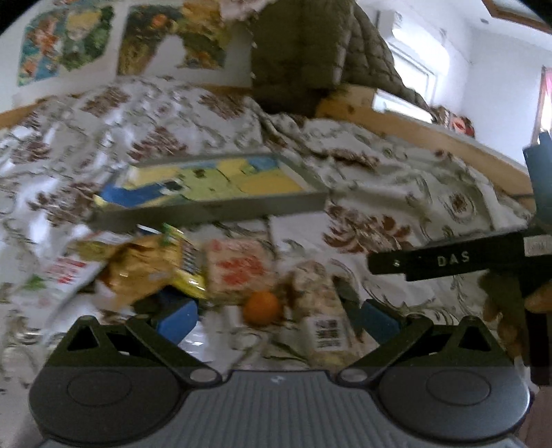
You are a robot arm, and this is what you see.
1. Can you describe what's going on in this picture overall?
A black gripper reaches in over a bed covered with a pale, floral-patterned spread. A small orange fruit and several packets lie in a loose group, with a shallow grey box behind them. Cushions line the back of the bed, and a hand is partly visible at the right edge.
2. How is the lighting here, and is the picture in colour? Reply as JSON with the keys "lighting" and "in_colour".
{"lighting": "bright", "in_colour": true}
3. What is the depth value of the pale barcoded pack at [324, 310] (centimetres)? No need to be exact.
21 centimetres or so.
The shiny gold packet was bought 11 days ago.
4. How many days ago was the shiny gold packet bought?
The shiny gold packet was bought 11 days ago.
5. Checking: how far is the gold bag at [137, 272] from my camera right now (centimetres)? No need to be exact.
20 centimetres, roughly.
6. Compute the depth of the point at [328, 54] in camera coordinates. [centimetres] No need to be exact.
Roughly 68 centimetres.
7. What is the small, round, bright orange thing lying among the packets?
It looks like a small orange citrus fruit, such as a mandarin.
